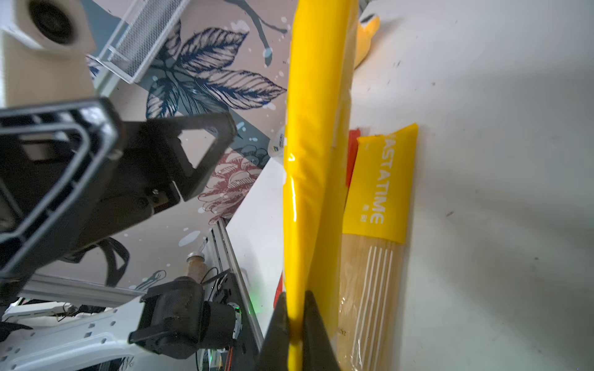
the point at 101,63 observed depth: 361 mm
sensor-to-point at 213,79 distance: 516 mm
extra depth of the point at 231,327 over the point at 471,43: 54 mm
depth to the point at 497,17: 284 mm
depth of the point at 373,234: 244 mm
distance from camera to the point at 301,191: 71 mm
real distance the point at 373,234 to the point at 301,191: 202 mm
